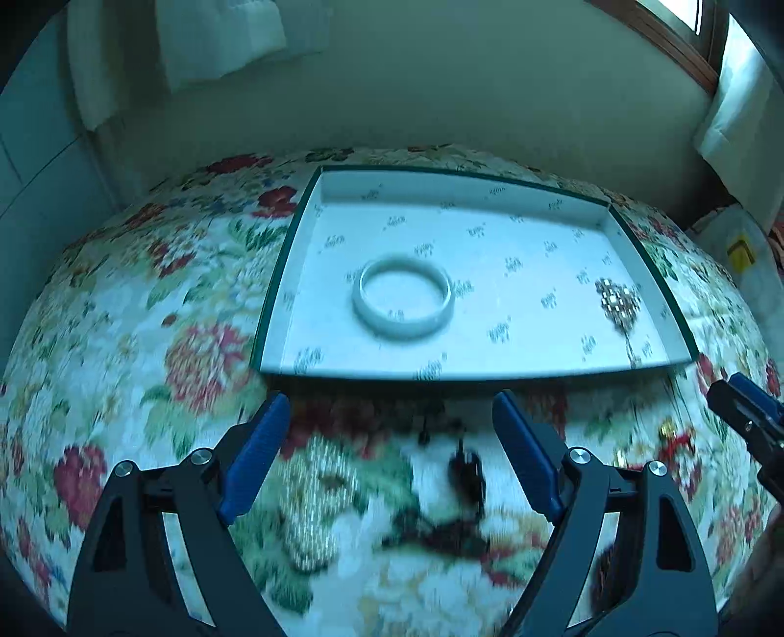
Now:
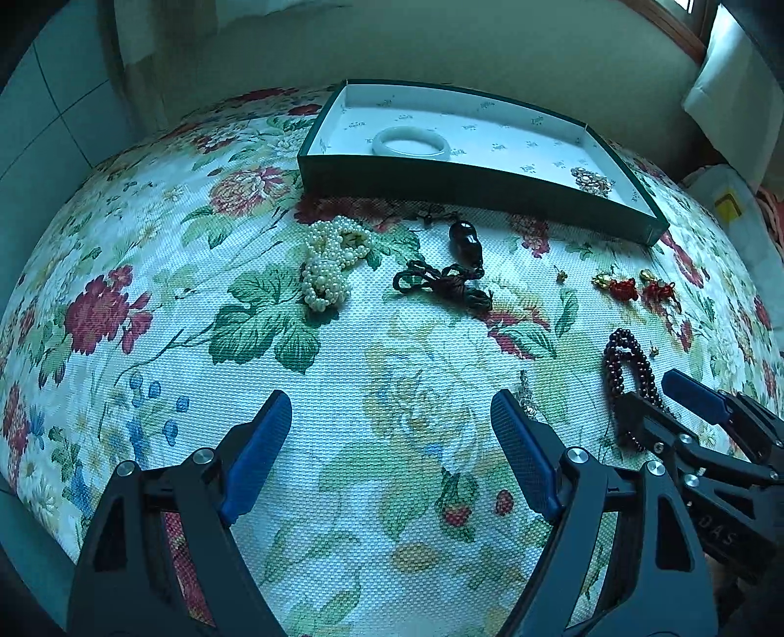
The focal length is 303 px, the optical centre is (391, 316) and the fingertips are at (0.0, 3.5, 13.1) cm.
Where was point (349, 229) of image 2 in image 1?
[327, 471]
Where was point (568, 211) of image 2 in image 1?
[590, 381]
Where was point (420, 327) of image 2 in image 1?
[411, 577]
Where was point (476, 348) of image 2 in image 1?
[467, 587]
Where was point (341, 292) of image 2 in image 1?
[326, 558]
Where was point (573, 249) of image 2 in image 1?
[592, 428]
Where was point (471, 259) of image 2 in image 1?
[472, 495]
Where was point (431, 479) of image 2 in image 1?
out of view
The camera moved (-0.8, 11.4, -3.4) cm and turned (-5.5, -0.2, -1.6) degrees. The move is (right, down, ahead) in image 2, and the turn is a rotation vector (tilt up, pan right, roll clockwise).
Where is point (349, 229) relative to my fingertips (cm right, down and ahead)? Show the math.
In image 1: (327, 471)
Lens distortion: too large to triangulate
Estimated depth ~ 17.4 cm
Right of the camera ~ -2.5 cm
Down from the camera ~ -5.2 cm
Offset = (right, down, depth) - fingertips = (-2.5, -5.2, 17.4) - (0.0, 3.5, 13.1) = (-2.5, -8.7, 4.3) cm
Between the fingers? no
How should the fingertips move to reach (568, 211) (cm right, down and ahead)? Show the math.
In image 1: (590, 381)
Lens distortion: too large to triangulate
Estimated depth ~ 19.8 cm
Right of the camera ~ 13.9 cm
Down from the camera ~ -8.3 cm
Offset = (right, down, depth) - fingertips = (13.9, -8.3, 19.8) - (0.0, 3.5, 13.1) = (13.9, -11.8, 6.7) cm
Between the fingers? no
